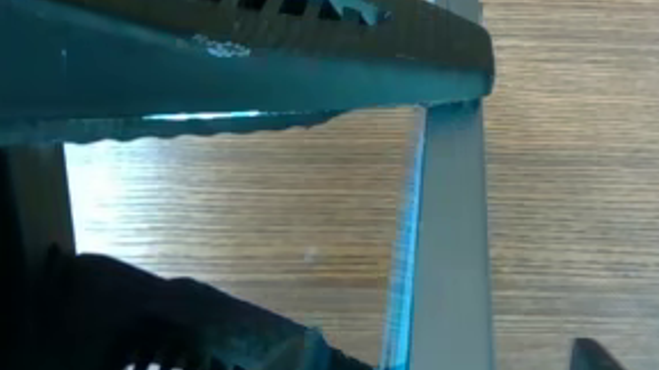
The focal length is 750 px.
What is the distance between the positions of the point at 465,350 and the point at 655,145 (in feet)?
1.001

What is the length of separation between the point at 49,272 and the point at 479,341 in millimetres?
118

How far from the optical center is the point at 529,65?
1.134ft

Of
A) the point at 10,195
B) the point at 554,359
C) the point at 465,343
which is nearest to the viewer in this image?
the point at 465,343

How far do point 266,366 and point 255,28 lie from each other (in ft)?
0.125

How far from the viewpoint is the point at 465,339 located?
0.070m

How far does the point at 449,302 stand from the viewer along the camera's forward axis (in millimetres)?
73

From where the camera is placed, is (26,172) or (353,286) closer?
(26,172)

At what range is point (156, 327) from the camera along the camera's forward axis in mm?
157

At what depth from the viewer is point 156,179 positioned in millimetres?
355

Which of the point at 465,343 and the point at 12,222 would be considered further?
the point at 12,222

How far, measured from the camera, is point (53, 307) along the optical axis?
15.9 cm

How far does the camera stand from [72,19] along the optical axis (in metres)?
0.077

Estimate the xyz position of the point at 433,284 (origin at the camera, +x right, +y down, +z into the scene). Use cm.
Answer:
(1.1, 1.0, 7.5)

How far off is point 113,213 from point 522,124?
0.629 feet

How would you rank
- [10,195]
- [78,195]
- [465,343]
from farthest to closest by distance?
[78,195]
[10,195]
[465,343]

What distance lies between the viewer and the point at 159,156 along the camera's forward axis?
0.356 m

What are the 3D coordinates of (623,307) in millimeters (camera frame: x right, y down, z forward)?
(135, 57, 332)

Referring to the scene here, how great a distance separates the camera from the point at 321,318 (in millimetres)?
343

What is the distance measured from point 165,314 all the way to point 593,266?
234 mm

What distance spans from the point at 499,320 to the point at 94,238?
185 millimetres

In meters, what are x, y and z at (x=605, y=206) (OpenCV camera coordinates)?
(0.129, 0.011, 0.336)

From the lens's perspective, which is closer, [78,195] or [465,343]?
[465,343]
